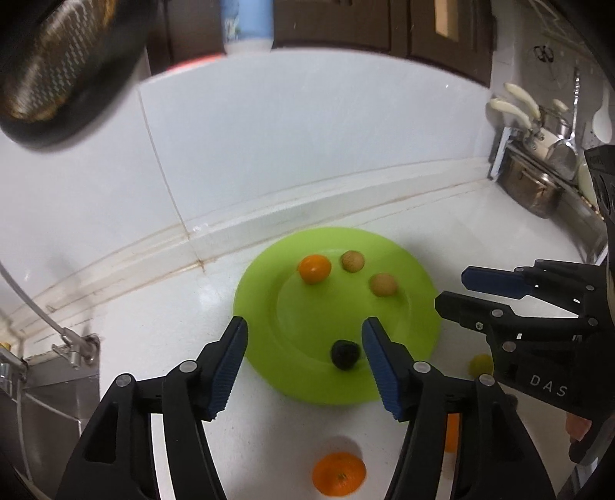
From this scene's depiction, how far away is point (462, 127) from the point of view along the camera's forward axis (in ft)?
1.144

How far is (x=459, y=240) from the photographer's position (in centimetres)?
32.0

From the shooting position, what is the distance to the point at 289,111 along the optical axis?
0.234 meters

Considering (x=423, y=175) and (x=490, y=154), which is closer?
(x=423, y=175)

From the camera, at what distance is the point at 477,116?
33.9 centimetres

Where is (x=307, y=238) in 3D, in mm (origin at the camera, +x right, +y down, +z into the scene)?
(4, -29, 304)

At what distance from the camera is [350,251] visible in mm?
273

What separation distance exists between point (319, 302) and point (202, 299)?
143 millimetres

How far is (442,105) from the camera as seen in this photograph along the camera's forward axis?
29.7 centimetres

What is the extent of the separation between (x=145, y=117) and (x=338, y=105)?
0.227m

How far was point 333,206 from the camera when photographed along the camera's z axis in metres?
0.344

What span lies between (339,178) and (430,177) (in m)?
0.202

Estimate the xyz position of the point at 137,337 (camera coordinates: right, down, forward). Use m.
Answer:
(-0.209, 0.096, 0.229)

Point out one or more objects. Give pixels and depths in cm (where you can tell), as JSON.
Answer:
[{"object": "mandarin", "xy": [338, 472]}, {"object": "green plate", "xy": [408, 265], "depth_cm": 26.6}, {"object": "orange kumquat", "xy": [314, 268], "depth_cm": 25.5}, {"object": "metal pot", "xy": [534, 185]}, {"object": "dark round fruit", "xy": [346, 354], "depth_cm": 19.0}, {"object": "small yellow fruit", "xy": [480, 365], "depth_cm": 16.9}]

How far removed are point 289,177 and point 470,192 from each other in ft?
1.373

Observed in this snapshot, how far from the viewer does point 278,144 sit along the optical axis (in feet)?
0.852

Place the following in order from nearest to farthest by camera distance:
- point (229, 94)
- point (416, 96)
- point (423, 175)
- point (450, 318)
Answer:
point (450, 318)
point (229, 94)
point (416, 96)
point (423, 175)

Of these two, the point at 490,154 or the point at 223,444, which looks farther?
the point at 490,154
